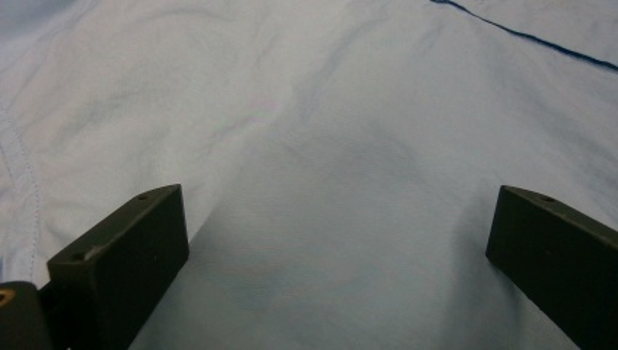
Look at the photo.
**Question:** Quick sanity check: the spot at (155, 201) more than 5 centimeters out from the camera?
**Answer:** yes

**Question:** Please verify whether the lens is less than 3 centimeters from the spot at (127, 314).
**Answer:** no

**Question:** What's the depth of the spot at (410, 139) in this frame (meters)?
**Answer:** 0.131 meters

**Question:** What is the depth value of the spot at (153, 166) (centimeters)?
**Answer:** 13.1 centimeters

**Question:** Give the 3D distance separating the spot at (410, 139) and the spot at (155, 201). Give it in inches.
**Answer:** 3.9 inches

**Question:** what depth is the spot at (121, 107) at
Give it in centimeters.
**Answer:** 14.3 centimeters

